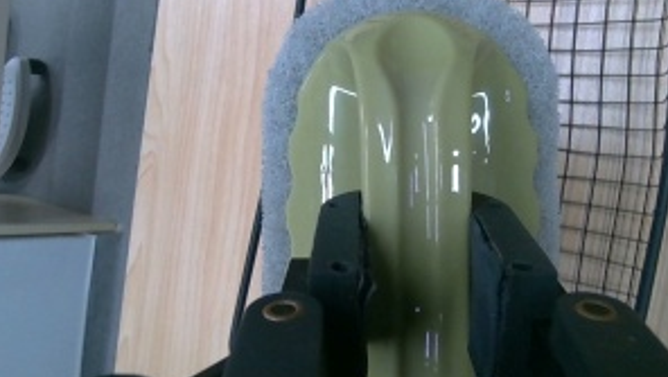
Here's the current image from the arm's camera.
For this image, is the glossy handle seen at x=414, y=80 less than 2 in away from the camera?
nope

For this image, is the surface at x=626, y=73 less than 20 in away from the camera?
yep

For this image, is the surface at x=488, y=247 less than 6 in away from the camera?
yep

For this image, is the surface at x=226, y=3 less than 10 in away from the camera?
nope

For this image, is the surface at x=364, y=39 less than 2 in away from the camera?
nope

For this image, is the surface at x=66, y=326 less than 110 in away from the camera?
yep

